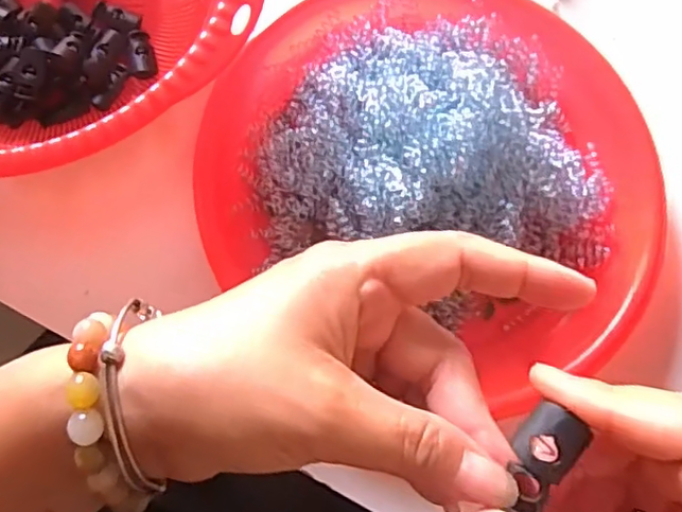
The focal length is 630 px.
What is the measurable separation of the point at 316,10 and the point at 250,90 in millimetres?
60

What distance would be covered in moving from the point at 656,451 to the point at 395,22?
0.809 feet

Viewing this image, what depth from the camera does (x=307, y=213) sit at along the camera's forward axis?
319 millimetres

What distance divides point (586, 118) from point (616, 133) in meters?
0.016

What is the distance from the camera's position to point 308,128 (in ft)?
1.069

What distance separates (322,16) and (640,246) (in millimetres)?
197

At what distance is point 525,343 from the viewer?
34.3 cm

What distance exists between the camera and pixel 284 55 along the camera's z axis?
340mm

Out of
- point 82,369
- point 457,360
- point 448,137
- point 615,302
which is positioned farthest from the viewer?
point 615,302

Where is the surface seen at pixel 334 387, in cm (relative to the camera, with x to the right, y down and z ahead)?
(-0.3, 3.6, 18.7)

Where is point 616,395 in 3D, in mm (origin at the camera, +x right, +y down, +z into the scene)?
(72, 36, 198)

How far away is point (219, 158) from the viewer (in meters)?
0.317

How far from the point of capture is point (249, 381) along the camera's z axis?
181 mm

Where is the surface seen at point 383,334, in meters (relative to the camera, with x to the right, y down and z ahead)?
(0.012, 0.024, 0.214)

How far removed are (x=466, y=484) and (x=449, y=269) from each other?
0.060 meters

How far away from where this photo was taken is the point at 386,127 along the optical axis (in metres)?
0.315

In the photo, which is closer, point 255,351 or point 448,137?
point 255,351

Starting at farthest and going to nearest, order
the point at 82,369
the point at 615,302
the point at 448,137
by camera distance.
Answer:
the point at 615,302
the point at 448,137
the point at 82,369

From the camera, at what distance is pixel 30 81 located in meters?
0.299

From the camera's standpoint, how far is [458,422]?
0.210 meters

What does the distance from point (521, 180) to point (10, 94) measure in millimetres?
259

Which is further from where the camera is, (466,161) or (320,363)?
(466,161)

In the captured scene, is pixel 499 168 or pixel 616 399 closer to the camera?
pixel 616 399
